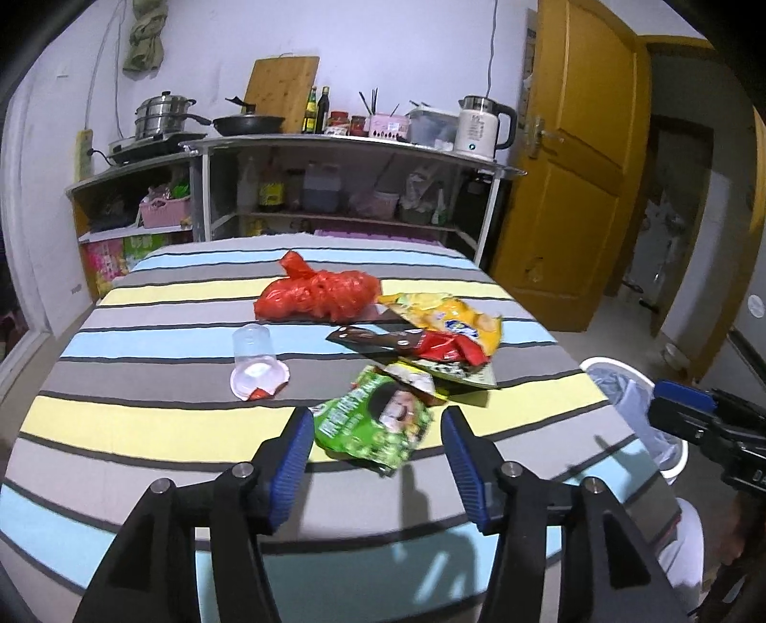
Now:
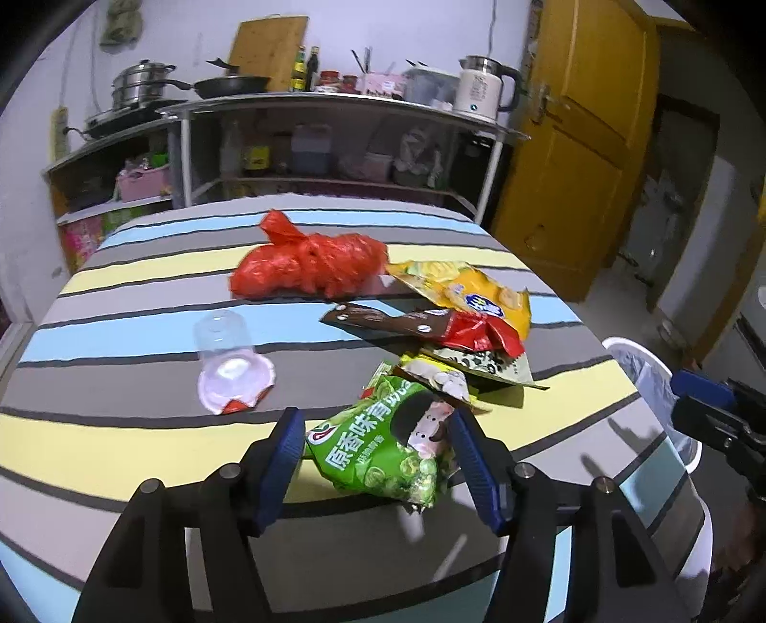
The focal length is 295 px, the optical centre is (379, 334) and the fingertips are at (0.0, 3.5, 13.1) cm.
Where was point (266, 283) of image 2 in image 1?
[285, 308]
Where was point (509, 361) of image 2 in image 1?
[474, 369]
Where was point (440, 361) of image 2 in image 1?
[413, 366]
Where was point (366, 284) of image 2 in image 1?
[364, 311]
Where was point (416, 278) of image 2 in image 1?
[403, 306]
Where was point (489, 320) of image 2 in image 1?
[458, 337]
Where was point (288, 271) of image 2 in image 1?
[302, 299]
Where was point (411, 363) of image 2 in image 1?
[391, 367]
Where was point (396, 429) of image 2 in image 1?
[372, 410]
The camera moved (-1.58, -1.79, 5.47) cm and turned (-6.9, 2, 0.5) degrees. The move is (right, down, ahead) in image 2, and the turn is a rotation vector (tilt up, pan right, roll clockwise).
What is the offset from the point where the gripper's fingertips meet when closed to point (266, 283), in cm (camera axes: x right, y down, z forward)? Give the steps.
Same point in image 1: (285, 308)
Lens distortion: too large to triangulate
Estimated depth ≈ 20.2 cm
Right of the camera ≈ -8.2 cm
Down from the camera ≈ -3.7 cm
Offset = (right, down, depth) − fingertips = (-8.2, -3.7, 20.2) − (0.0, 3.5, 13.1) = (-8.2, -7.2, 7.1) cm
Between the fingers? no
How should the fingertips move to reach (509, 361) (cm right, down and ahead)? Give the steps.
Same point in image 1: (474, 369)
Lens distortion: too large to triangulate
Estimated depth ≈ 17.7 cm
Right of the camera ≈ 8.3 cm
Down from the camera ≈ 1.7 cm
Offset = (right, down, depth) − fingertips = (8.3, 1.7, 17.7) − (0.0, 3.5, 13.1) = (8.3, -1.8, 4.6) cm
Between the fingers? no
